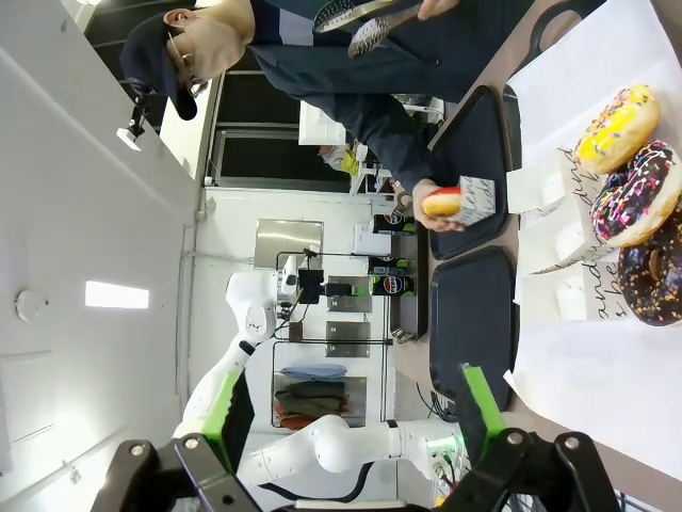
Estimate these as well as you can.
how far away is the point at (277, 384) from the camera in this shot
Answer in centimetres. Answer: 406 cm
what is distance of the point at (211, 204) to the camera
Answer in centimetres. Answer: 410 cm
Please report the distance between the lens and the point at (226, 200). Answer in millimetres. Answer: 4110 mm
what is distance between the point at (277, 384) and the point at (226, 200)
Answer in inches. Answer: 82 in
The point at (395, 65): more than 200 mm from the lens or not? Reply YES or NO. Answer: YES
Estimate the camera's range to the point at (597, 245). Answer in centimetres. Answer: 27 cm
